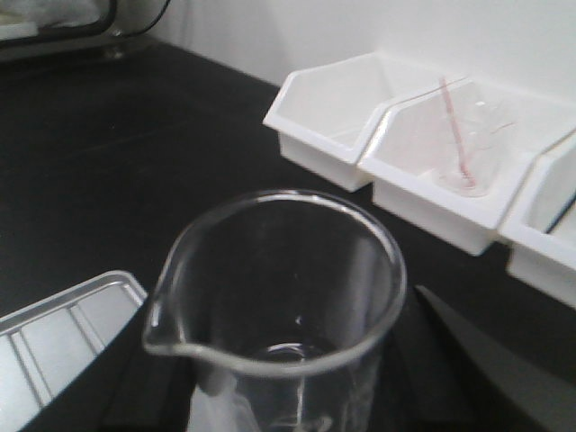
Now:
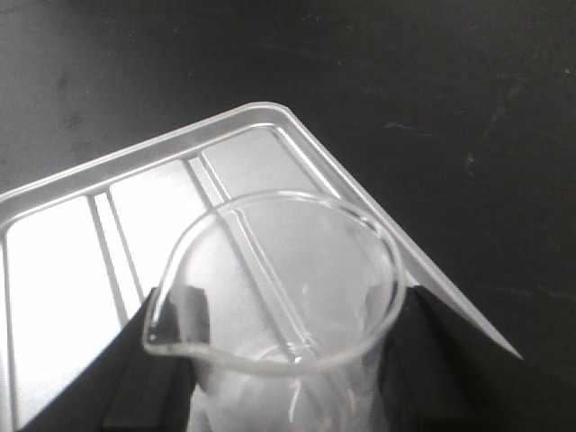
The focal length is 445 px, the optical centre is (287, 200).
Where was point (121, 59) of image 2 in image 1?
[20, 242]
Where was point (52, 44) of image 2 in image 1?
out of view
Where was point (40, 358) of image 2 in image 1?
out of view
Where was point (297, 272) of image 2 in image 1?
hidden
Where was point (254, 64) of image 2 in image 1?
[112, 241]
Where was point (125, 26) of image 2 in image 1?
[21, 216]
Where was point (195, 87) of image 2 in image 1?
[73, 260]
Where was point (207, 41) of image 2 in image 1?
[81, 226]
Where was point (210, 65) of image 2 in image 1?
[83, 243]
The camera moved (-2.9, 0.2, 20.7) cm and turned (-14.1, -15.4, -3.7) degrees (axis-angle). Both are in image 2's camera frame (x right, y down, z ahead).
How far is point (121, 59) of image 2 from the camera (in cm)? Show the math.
Match in image 1: (20, 242)
Lens distortion: small
With the camera's turn undone = (20, 242) rotated by (14.1, 15.4, 3.7) degrees = (163, 121)
Disparity in y = 121 - 59 = 62 px
Pixels from centre = 121 - 200 = -79 px
Depth = (focal length * move down - pixels from centre * move ahead) / disparity = (445 * 0.2 - (-79) * 20.7) / 62 = (89 - (-1635.3)) / 62 = 1724.3 / 62 = 27.8 cm
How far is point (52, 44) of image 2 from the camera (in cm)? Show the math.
Match in image 1: out of view, so can't triangulate
Estimated depth: about 30.9 cm
